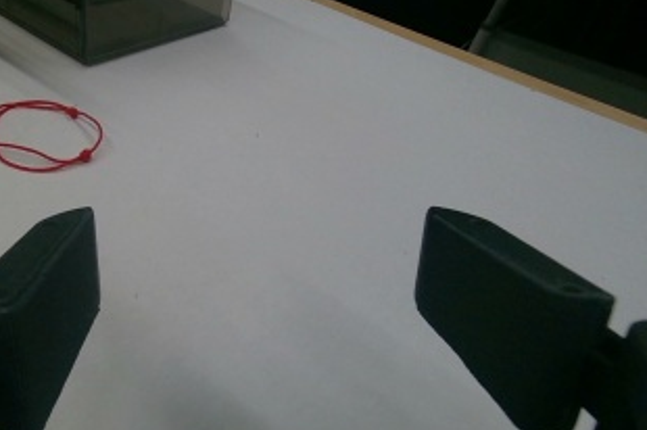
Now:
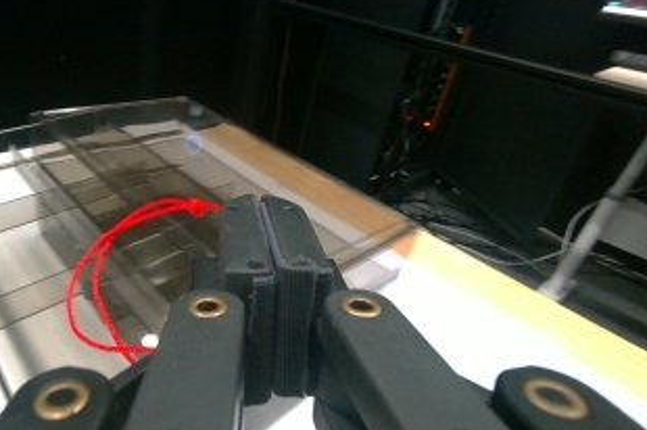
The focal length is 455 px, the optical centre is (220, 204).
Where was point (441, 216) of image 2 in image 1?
hidden
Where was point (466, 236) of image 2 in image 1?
hidden
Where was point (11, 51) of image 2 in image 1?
out of view
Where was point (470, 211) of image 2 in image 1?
hidden
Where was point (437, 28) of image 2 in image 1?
out of view
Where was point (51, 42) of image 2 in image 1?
out of view
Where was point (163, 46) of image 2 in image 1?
out of view
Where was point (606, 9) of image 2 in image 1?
out of view
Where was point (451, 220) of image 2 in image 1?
hidden
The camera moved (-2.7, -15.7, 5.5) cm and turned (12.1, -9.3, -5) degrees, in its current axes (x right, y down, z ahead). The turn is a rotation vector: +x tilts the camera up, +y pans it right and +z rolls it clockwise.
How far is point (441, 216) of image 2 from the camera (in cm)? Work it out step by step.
In image 1: hidden, so can't triangulate
Depth ≈ 185.9 cm
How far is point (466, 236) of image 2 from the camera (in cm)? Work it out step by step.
In image 1: hidden, so can't triangulate
Depth ≈ 176.0 cm
